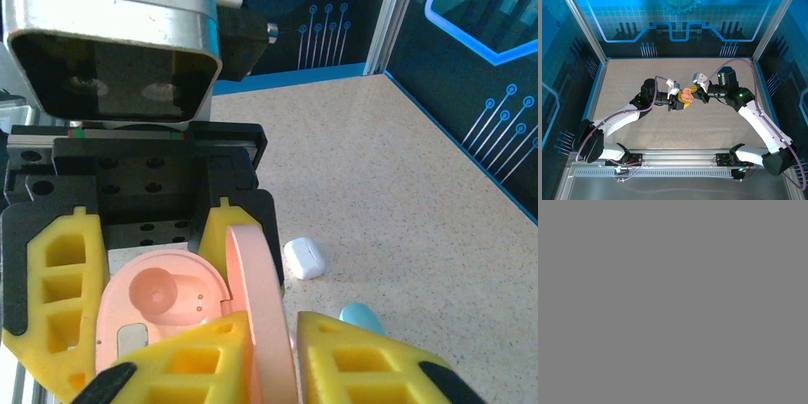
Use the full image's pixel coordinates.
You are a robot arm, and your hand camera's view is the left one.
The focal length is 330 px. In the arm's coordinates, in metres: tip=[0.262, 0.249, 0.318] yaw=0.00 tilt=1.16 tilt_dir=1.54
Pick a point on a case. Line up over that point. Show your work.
Case: at (160, 304)
Where the gripper would land: (274, 327)
Error right in the image ≈ -0.035 m
Error up in the image ≈ 0.009 m
Image right, in the arm's axes = (cos(yaw), sin(yaw)) = (cos(0.00), sin(0.00)) = (1.000, 0.000)
Image up, in the arm's axes = (-sin(yaw), cos(yaw)) = (0.000, 1.000)
Move = error right × image right + error up × image up = -0.035 × (1.000, 0.000) + 0.009 × (0.000, 1.000) = (-0.035, 0.009) m
New position = tip + move = (0.262, 0.249) + (-0.035, 0.009) = (0.227, 0.258) m
Distance to move = √((-0.035)² + 0.009²) = 0.036 m
Already lined up (within 0.02 m)? 0.036 ≥ 0.02, so no
